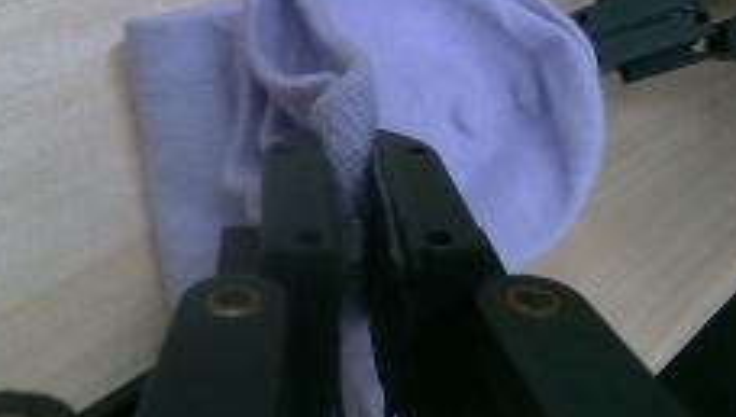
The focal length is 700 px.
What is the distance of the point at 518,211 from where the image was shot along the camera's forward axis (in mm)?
175

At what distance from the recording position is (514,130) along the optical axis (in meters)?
0.18

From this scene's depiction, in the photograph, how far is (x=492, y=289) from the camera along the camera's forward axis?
0.252 ft

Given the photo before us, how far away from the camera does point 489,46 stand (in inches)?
7.08

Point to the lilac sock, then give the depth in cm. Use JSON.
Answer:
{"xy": [434, 82], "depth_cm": 17.5}

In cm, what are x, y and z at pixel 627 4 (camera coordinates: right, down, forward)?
(6.5, -5.2, 18.2)

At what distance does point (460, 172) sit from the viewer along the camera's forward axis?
17.7cm

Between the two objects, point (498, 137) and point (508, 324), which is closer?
point (508, 324)

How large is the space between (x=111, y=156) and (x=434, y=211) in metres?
0.09

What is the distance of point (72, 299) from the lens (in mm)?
138

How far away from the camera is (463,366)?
81 millimetres

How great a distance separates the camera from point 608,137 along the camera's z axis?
22.4 cm

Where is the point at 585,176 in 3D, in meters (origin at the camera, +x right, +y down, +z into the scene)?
(0.052, -0.008, 0.176)

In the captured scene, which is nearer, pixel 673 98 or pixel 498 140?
pixel 498 140

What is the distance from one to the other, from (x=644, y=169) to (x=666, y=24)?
0.06m

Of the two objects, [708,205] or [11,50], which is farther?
[708,205]

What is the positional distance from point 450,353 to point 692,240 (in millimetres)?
185
